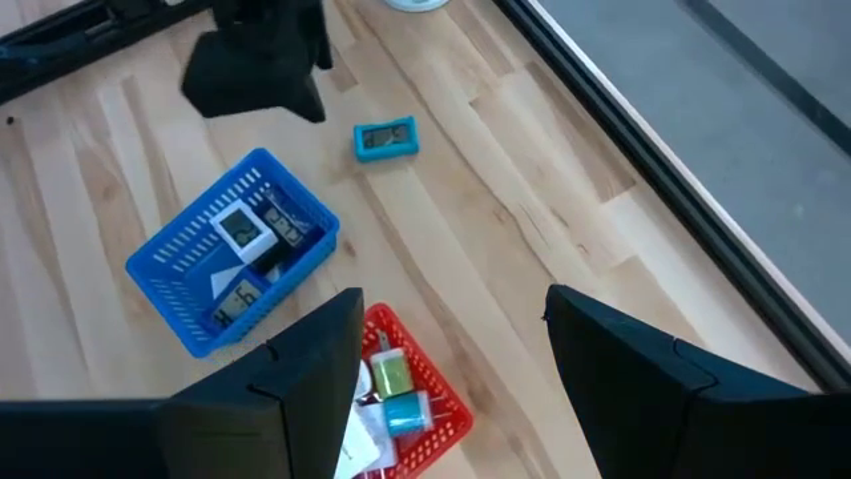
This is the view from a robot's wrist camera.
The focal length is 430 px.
**Question:** how should the end effector move to reach the red basket @ (x=423, y=446), relative to itself
**Answer:** left: 0.012 metres / down: 0.198 metres / forward: 0.148 metres

**Question:** Along the approach direction, how far must the gripper still advance to reach the blue tray @ (x=176, y=252)?
**Answer:** approximately 0.263 metres

**Question:** does the tool need to go right to center on the blue tray @ (x=176, y=252)
**Answer:** nope

